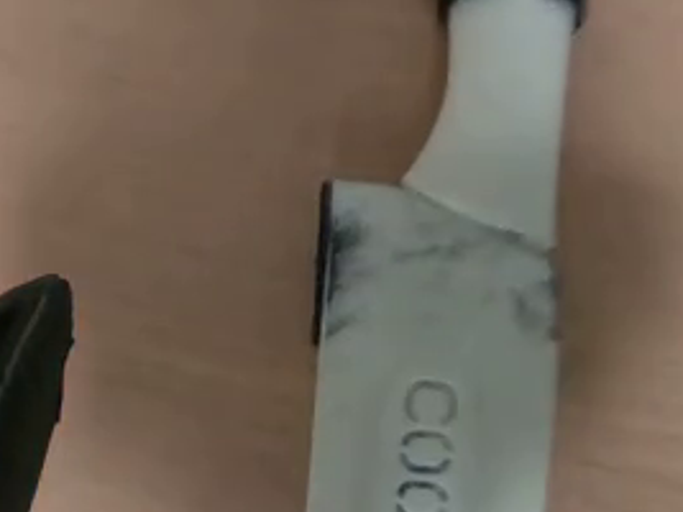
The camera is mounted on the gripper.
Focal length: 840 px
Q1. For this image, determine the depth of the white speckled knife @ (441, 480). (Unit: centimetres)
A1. 14.4 cm.

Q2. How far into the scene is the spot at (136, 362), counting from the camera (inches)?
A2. 6.3 in.

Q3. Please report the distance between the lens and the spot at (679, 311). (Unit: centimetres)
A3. 17.0 cm.

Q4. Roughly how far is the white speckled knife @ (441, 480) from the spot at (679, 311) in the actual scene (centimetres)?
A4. 6.4 cm.

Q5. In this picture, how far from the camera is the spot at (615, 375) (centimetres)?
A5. 16.6 cm.

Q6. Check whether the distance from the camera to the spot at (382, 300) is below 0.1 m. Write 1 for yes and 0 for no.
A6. 0

